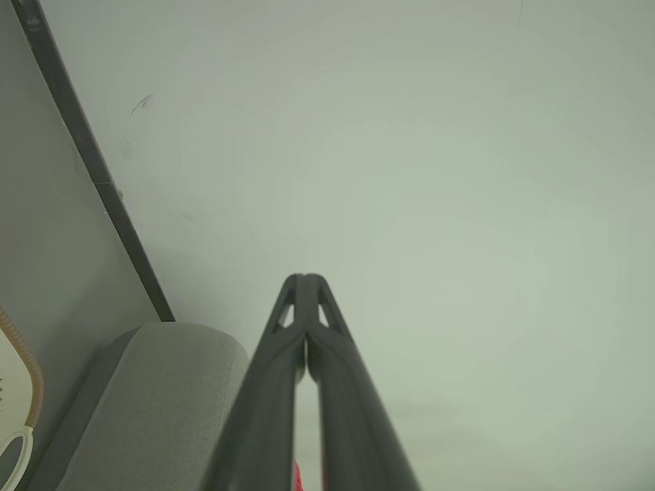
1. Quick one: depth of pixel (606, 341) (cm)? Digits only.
69.8
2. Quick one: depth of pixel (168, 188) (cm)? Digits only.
54.3
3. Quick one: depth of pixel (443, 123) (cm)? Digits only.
50.0
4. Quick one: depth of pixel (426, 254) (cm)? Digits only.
59.4
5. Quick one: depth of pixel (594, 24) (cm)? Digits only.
44.2
